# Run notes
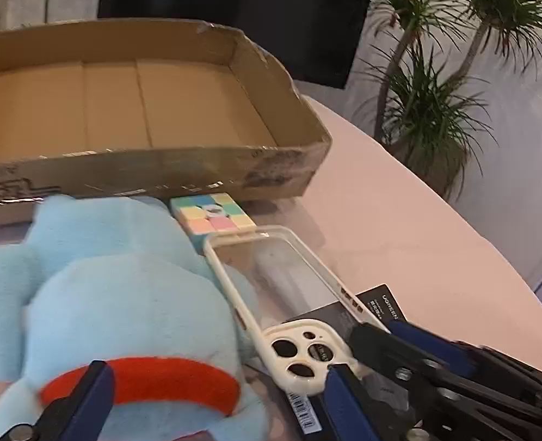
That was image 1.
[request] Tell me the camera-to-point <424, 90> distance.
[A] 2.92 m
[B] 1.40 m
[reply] B
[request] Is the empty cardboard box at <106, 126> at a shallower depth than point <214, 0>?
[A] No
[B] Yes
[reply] B
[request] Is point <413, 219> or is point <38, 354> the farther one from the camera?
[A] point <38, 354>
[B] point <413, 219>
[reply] B
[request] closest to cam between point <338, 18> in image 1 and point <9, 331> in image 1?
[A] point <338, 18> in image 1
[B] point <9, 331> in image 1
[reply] B
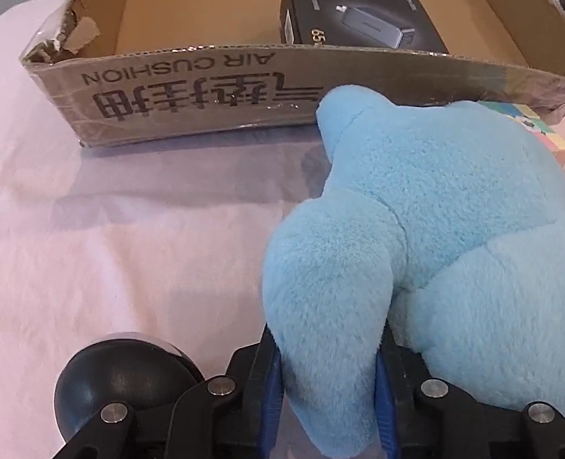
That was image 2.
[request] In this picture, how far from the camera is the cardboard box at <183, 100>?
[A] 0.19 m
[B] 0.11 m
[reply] A
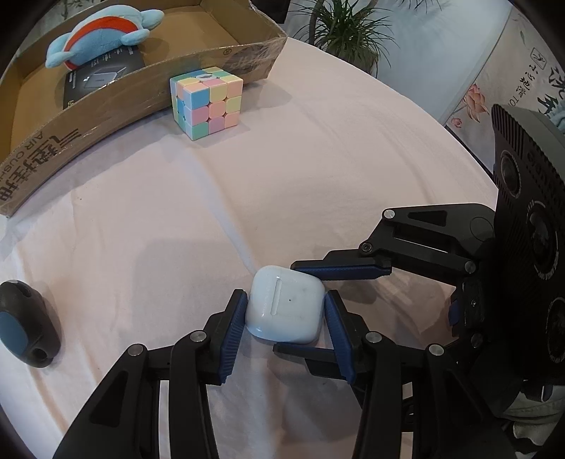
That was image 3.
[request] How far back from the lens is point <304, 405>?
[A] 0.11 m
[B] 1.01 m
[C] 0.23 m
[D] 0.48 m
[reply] A
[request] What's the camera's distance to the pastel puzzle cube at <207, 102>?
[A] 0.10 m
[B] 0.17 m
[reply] B
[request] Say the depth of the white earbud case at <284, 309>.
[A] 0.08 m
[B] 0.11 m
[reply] B
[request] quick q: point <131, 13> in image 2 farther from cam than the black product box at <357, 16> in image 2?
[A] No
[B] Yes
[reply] B
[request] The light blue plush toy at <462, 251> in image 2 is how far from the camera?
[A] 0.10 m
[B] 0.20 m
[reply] A
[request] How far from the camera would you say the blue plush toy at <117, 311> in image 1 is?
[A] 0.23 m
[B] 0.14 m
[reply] B
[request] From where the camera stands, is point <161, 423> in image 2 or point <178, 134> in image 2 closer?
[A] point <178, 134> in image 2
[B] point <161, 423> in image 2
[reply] B
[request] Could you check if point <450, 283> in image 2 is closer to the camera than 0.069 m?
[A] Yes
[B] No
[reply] B
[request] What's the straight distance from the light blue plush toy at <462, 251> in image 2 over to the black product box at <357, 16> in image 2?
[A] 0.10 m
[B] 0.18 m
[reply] B
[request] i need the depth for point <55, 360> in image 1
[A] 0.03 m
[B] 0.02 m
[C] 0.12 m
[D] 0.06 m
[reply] C
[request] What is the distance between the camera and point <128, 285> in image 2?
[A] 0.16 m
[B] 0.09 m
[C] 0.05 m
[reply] A
